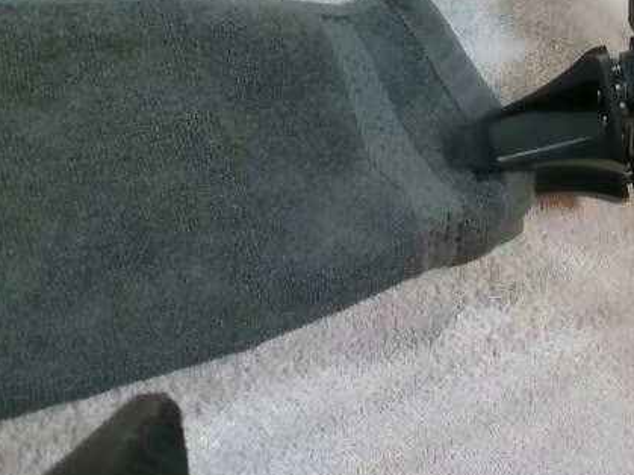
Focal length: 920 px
(1) The spot at pixel <188, 353> or the spot at pixel <431, 366>: which one is nearer the camera? Reply in plain English.
Solution: The spot at pixel <188, 353> is nearer the lens.
(2) distance camera the spot at pixel <498, 377>
I need it in cm. Reply in plain English.
Solution: Maybe 41.1 centimetres.
(3) please estimate depth for the spot at pixel <631, 100>
I need it in cm. Reply in plain English.
Solution: The camera is 36.3 centimetres from the spot at pixel <631, 100>.
